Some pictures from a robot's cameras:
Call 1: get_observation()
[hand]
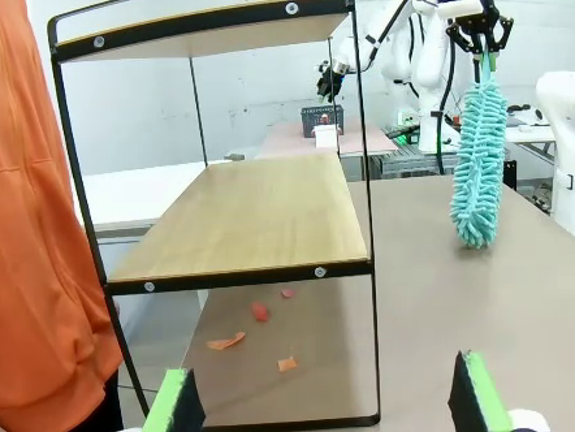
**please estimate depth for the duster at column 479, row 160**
0.675 m

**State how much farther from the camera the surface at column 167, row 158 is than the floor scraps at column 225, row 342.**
2.988 m

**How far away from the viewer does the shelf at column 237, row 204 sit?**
0.492 m

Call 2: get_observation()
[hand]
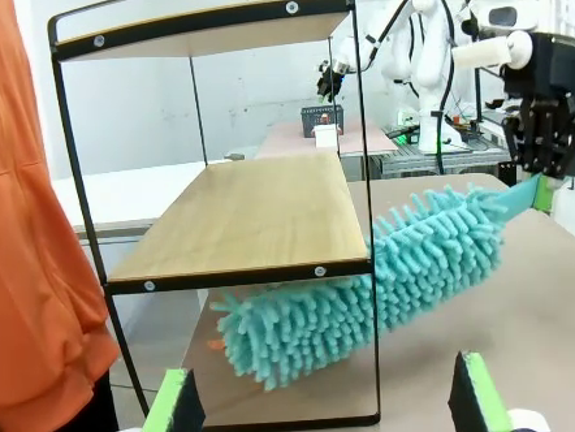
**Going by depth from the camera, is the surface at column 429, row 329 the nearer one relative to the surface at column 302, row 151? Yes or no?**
yes

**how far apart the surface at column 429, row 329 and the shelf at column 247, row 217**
0.245 m

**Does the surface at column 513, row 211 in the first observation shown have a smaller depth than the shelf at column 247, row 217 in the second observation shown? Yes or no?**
no

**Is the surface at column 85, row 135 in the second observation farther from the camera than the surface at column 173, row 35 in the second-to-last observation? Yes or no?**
yes

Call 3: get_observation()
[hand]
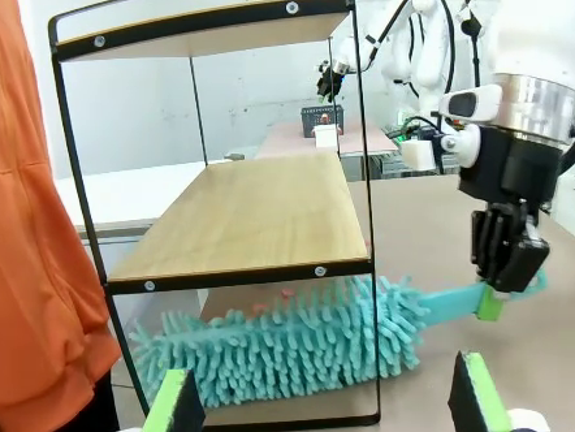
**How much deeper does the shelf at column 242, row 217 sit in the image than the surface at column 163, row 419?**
0.334 m

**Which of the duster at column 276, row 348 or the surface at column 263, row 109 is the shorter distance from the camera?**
the duster at column 276, row 348

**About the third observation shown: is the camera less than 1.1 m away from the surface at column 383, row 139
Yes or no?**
no

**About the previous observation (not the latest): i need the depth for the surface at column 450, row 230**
0.400 m

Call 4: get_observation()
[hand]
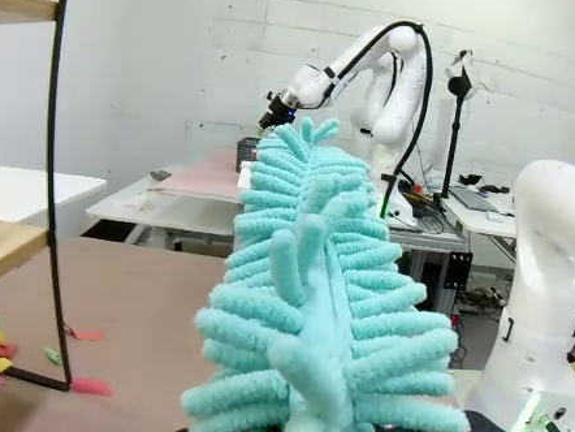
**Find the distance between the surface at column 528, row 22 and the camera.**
2.976 m

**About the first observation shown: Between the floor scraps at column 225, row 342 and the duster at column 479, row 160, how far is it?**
0.454 m

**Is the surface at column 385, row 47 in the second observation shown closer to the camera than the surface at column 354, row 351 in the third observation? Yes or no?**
no

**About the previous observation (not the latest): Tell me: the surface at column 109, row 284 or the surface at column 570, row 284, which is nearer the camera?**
the surface at column 109, row 284

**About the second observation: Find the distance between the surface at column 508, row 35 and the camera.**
0.419 m

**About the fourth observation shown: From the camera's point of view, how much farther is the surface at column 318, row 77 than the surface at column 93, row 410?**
1.297 m

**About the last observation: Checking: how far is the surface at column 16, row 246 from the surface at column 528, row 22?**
3.629 m

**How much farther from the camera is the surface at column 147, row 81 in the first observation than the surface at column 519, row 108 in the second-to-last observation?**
2.815 m

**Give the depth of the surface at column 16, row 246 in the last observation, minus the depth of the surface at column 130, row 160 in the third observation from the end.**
-2.472 m

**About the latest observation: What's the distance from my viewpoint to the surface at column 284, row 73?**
3.183 m

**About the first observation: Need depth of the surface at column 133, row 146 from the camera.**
2.837 m

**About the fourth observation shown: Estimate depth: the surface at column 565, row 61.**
3.041 m

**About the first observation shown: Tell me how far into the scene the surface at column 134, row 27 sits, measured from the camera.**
0.280 m

